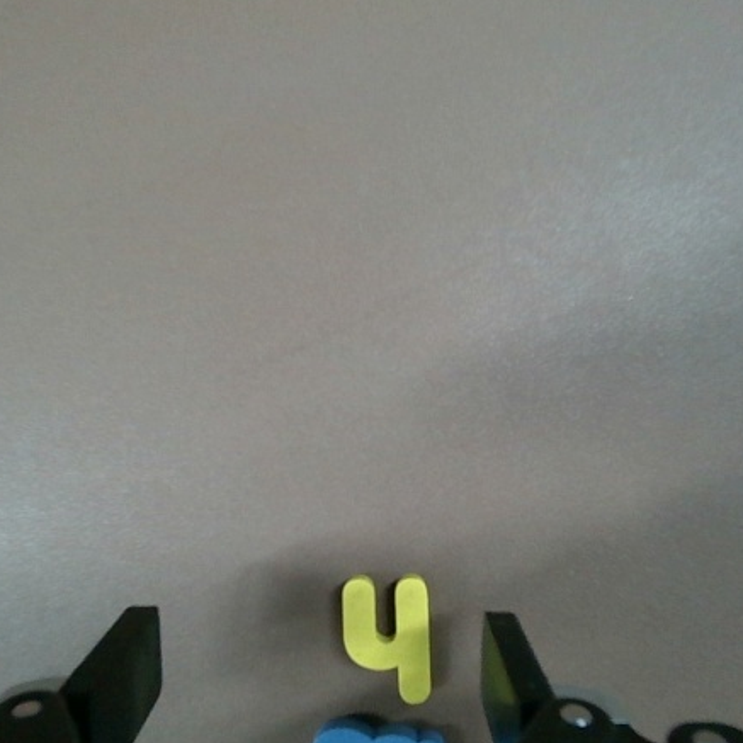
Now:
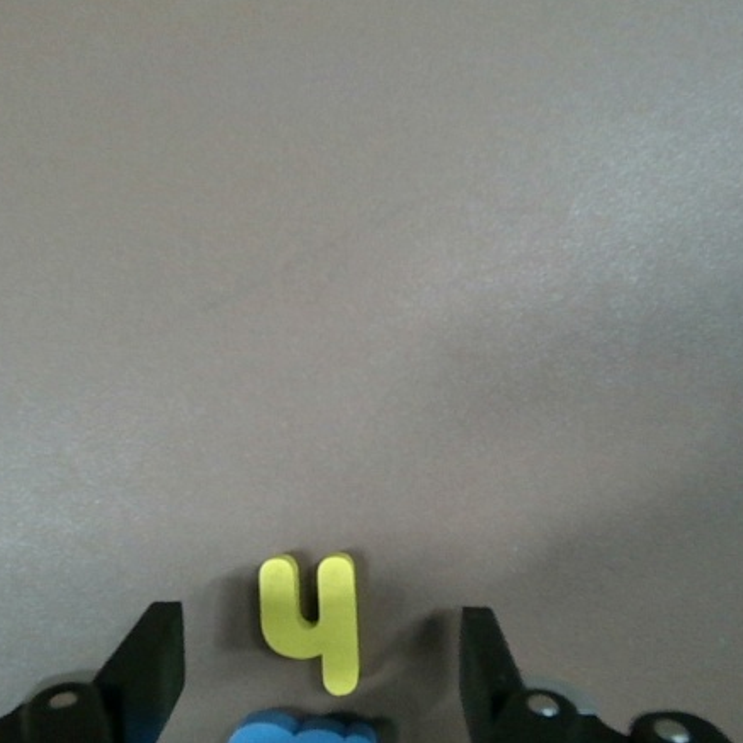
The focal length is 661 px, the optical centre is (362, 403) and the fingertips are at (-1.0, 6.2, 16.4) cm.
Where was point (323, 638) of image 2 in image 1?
[399, 651]
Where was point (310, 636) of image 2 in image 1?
[387, 649]
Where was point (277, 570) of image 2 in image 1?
[358, 589]
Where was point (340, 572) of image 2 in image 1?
[415, 591]
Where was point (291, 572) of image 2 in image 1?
[371, 591]
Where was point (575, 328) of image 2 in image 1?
[590, 353]
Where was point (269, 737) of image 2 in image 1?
[349, 741]
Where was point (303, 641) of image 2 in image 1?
[381, 654]
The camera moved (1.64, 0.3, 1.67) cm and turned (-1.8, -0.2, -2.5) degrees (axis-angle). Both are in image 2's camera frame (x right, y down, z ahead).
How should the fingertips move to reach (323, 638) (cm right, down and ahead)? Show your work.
Same point in image 1: (399, 651)
Lens distortion: small
Corrected for the turn = (399, 651) rotated by (1.8, 0.2, 2.5) degrees = (391, 629)
Disparity in x = 391 - 323 = 68 px
Pixels from centre = 391 - 362 = 29 px
Depth = (focal length · move right - pixels from centre · move ahead) / disparity = (661 · 1.64 - 29 · 1.67) / 68 = (1084.04 - 48.43) / 68 = 1035.61 / 68 = 15.2 cm
Right of the camera = (x - centre x) · depth / focal length = (323 - 362) · 15.2 / 661 = -0.9 cm
Down from the camera = (y - centre y) · depth / focal length = (638 - 403) · 15.2 / 661 = 5.4 cm
Offset = (right, down, depth) - fingertips = (-0.9, 5.4, 15.2) - (-1.0, 6.2, 16.4) = (0.1, -0.8, -1.2) cm
Would the fingertips close on that exact spot? yes
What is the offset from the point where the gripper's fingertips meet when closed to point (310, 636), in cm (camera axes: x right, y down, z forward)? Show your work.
Same point in image 1: (387, 649)
Lens distortion: small
Corrected for the turn = (387, 649) rotated by (1.8, 0.2, 2.5) degrees = (379, 627)
Disparity in x = 379 - 310 = 69 px
Pixels from centre = 379 - 362 = 17 px
Depth = (focal length · move right - pixels from centre · move ahead) / disparity = (661 · 1.64 - 17 · 1.67) / 69 = (1084.04 - 28.39) / 69 = 1055.65 / 69 = 15.3 cm
Right of the camera = (x - centre x) · depth / focal length = (310 - 362) · 15.3 / 661 = -1.2 cm
Down from the camera = (y - centre y) · depth / focal length = (636 - 403) · 15.3 / 661 = 5.4 cm
Offset = (right, down, depth) - fingertips = (-1.2, 5.4, 15.3) - (-1.0, 6.2, 16.4) = (-0.2, -0.8, -1.1) cm
Would the fingertips close on that exact spot? yes
